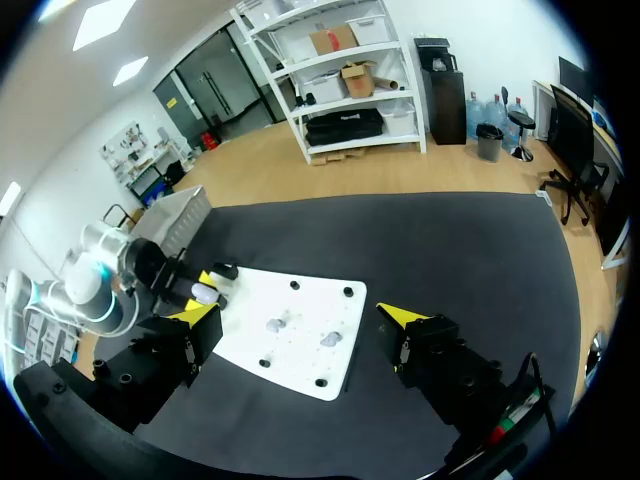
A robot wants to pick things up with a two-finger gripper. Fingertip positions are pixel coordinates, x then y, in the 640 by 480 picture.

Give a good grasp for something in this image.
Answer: [[229, 286], [242, 264]]

